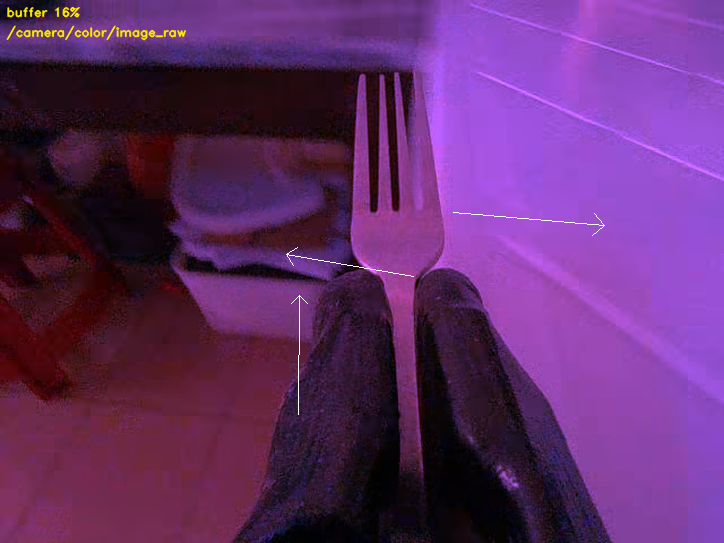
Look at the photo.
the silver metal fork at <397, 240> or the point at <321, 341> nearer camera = the point at <321, 341>
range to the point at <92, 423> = 90.8 cm
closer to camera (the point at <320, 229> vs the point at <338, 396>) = the point at <338, 396>
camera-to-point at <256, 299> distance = 93.4 cm
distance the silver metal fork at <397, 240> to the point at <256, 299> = 85.5 cm
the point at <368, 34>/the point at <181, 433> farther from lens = the point at <181, 433>
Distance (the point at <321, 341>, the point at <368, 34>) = 35.1 cm
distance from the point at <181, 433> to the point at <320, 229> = 48.0 cm
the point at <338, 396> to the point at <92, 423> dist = 104.3 cm
